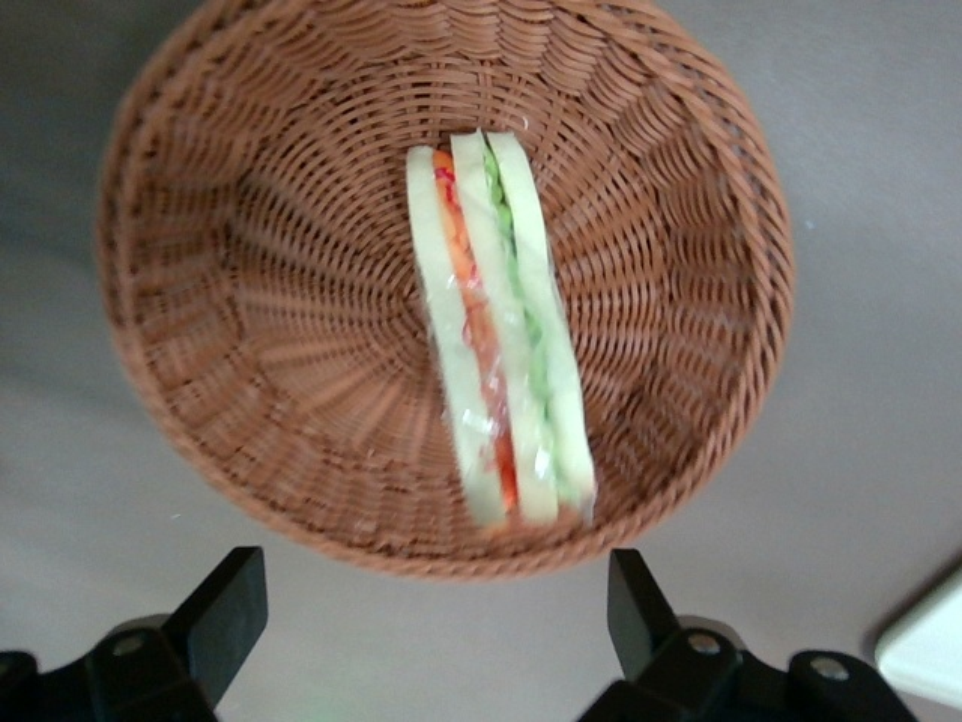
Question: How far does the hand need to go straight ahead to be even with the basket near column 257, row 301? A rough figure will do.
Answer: about 14 cm

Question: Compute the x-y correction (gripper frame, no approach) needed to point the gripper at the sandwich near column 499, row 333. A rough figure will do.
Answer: right 2 cm and up 6 cm

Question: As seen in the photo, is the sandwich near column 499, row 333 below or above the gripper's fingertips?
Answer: above

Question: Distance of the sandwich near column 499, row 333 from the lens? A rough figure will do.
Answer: about 21 cm

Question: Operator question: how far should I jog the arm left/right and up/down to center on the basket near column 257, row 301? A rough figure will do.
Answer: left 10 cm and up 6 cm

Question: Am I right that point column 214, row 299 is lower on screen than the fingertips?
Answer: no

